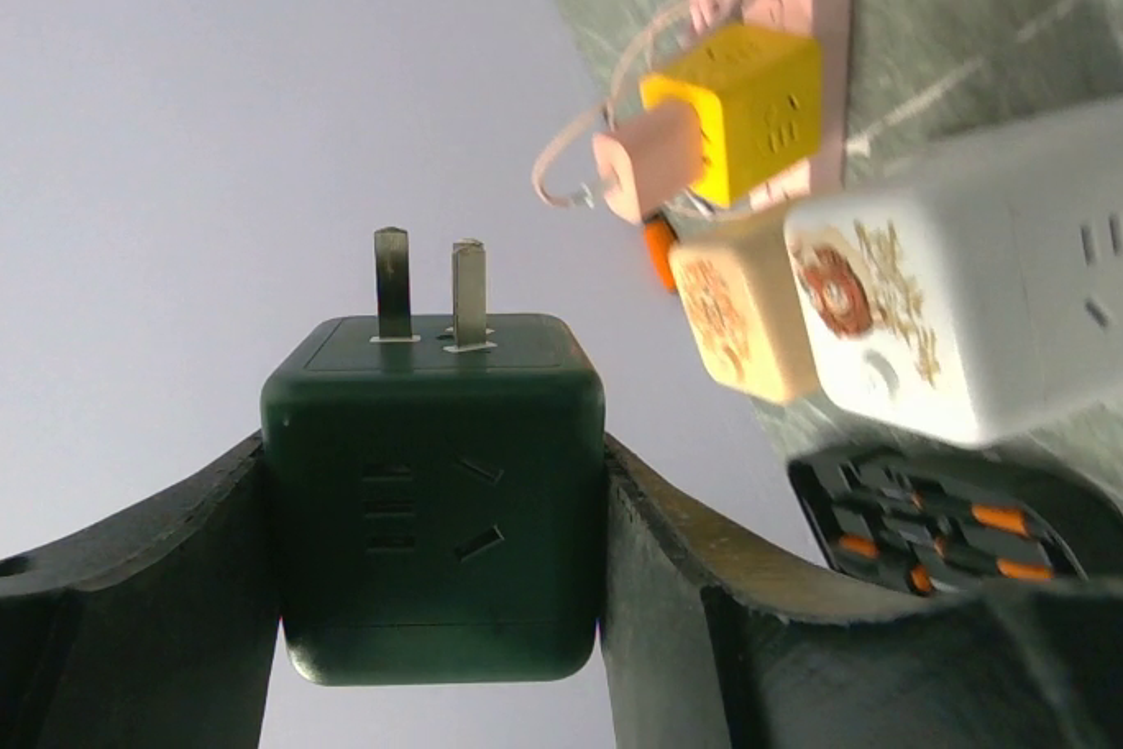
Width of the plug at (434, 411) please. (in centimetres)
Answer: 5.4
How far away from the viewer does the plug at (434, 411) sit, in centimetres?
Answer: 10.9
